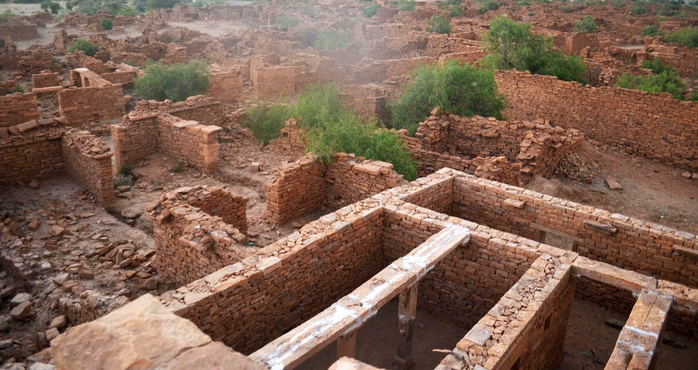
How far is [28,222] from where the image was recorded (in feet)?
35.7

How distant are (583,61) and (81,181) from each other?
1801 cm

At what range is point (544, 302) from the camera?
624 cm

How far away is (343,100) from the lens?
18141 millimetres

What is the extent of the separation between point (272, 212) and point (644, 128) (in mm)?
11677

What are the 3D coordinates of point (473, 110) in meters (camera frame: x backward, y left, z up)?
(-15.91, -3.66, 2.19)

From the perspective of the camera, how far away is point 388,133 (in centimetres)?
1234

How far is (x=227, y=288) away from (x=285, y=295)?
3.69 feet

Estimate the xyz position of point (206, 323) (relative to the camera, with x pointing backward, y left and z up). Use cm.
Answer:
(-612, 161, -157)

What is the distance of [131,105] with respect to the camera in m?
17.9

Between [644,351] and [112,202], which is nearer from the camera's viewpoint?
[644,351]

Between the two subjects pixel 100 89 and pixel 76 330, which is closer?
pixel 76 330

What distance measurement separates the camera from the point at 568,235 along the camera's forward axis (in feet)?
29.2

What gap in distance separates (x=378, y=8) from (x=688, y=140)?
38573mm

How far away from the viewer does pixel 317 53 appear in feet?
84.8

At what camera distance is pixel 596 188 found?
13672mm

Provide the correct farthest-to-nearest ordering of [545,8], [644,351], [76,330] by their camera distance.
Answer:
1. [545,8]
2. [644,351]
3. [76,330]

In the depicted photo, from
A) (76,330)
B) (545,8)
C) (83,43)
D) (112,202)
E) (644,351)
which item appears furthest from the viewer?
(545,8)

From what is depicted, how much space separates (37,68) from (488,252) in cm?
2270

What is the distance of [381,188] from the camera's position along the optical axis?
10773mm

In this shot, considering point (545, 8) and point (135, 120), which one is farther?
point (545, 8)

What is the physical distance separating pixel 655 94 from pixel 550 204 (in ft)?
29.7

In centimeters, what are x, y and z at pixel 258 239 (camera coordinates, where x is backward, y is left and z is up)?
(-1040, 174, -106)
